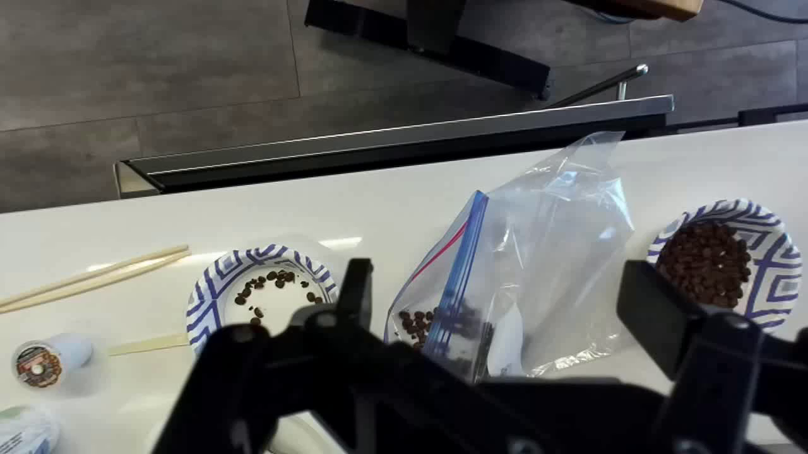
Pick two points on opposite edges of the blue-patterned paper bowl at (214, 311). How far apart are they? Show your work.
Actual size: about 13.4 cm
Edges: (187, 310), (329, 271)
Apparent size = sqrt((329 - 187)^2 + (310 - 271)^2) = 147 px
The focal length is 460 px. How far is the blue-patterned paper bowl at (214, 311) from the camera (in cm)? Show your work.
Distance = focal length * actual size / apparent size = 460 * 13.4 / 147 = 41.9 cm
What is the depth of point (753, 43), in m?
1.300
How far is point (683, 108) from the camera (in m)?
1.322
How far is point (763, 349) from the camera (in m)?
0.109
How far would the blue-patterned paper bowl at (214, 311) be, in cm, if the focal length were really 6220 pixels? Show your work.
Distance = focal length * actual size / apparent size = 6220 * 13.4 / 147 = 567.0 cm
